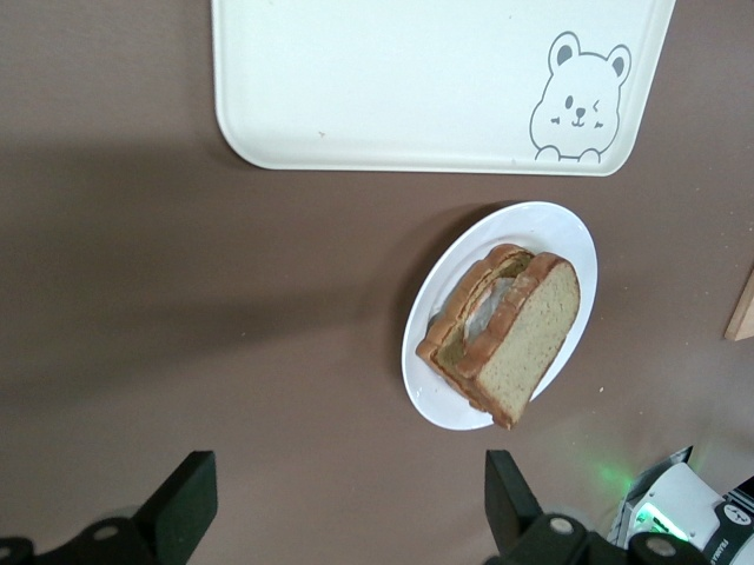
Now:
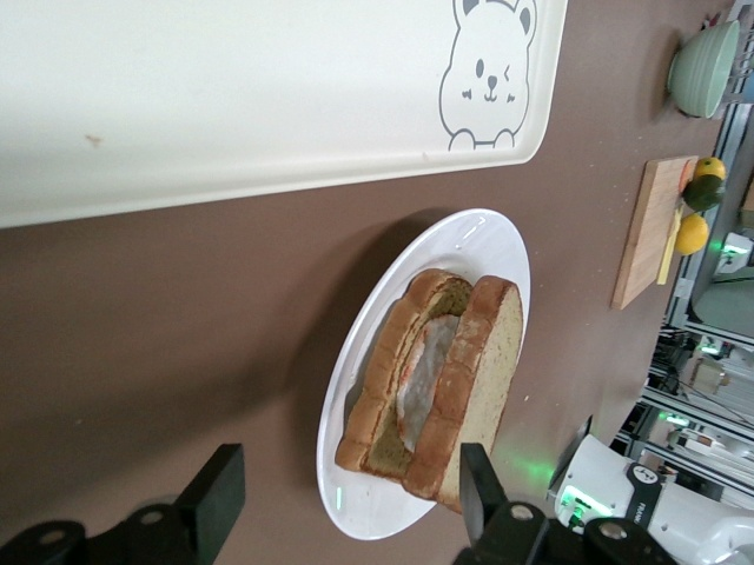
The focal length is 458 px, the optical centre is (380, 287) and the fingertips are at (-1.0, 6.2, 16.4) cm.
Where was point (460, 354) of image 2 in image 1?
[511, 297]
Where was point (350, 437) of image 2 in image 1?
[428, 339]
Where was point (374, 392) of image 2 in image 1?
[450, 316]
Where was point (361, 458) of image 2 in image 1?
[431, 351]
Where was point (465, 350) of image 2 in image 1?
[516, 295]
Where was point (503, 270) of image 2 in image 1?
[572, 256]
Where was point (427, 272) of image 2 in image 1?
[505, 245]
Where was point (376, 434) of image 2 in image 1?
[445, 341]
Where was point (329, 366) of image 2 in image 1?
[417, 288]
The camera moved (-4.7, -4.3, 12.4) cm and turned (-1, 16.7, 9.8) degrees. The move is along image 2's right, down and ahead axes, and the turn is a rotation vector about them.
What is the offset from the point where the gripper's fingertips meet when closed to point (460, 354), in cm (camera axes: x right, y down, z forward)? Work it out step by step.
Match in image 1: (511, 297)
Lens distortion: small
Corrected for the turn = (511, 297) rotated by (1, -16.7, -9.8) degrees = (374, 278)
Shift in x = 374 - 460 = -86 px
Pixels from centre = 374 - 380 = -6 px
Depth = (focal length · move right - pixels from centre · move ahead) / shift = (458 · (-4.7) - (-6) · 12.4) / (-86) = (-2152.6 - (-74.4)) / (-86) = -2078.2 / (-86) = 24.2 cm
Right of the camera = (x - centre x) · depth / focal length = (460 - 380) · 24.2 / 458 = 4.2 cm
Down from the camera = (y - centre y) · depth / focal length = (354 - 287) · 24.2 / 458 = 3.5 cm
Offset = (right, down, depth) - fingertips = (4.2, 3.5, 24.2) - (-1.0, 6.2, 16.4) = (5.2, -2.7, 7.8) cm
Between the fingers? no
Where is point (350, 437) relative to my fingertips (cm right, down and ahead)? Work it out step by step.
Match in image 1: (428, 339)
Lens distortion: small
Corrected for the turn = (428, 339) rotated by (1, -16.7, -9.8) degrees = (302, 334)
Shift in y = 334 - 437 = -103 px
Pixels from centre = 334 - 287 = 47 px
Depth = (focal length · move down - pixels from centre · move ahead) / shift = (458 · (-4.3) - 47 · 12.4) / (-103) = (-1969.4 - 582.8) / (-103) = -2552.2 / (-103) = 24.8 cm
Right of the camera = (x - centre x) · depth / focal length = (350 - 380) · 24.8 / 458 = -1.6 cm
Down from the camera = (y - centre y) · depth / focal length = (437 - 287) · 24.8 / 458 = 8.1 cm
Offset = (right, down, depth) - fingertips = (-1.6, 8.1, 24.8) - (-1.0, 6.2, 16.4) = (-0.6, 1.9, 8.4) cm
Between the fingers? no
